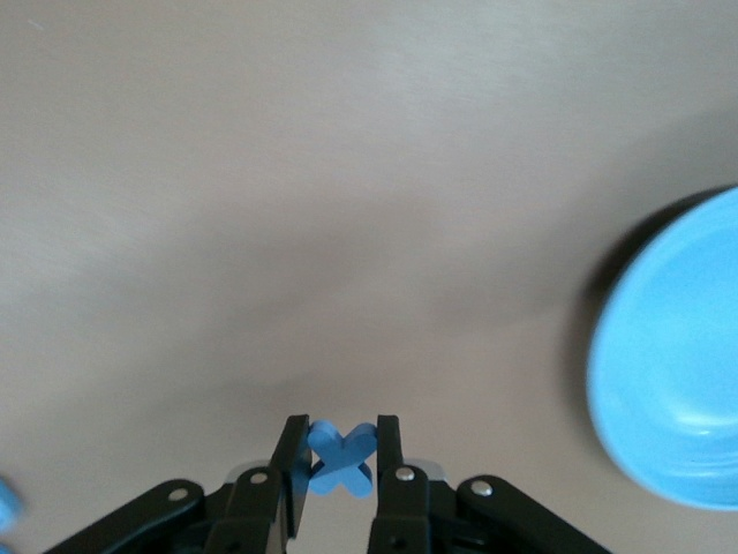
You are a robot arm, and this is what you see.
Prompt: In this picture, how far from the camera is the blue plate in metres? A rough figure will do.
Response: 0.26 m.

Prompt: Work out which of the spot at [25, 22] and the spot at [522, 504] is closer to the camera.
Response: The spot at [522, 504].

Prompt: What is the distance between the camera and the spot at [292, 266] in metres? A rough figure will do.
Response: 0.25 m.

